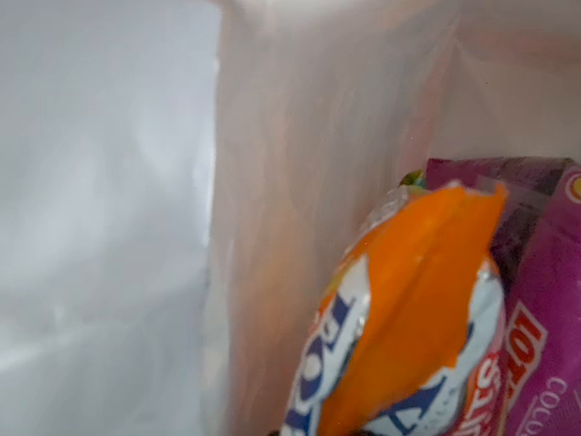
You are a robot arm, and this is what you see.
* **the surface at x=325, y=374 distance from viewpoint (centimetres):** 7.5
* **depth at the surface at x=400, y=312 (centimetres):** 8.3
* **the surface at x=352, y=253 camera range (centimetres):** 8.1
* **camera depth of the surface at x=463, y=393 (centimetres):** 9.0
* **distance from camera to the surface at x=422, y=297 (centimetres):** 8.3
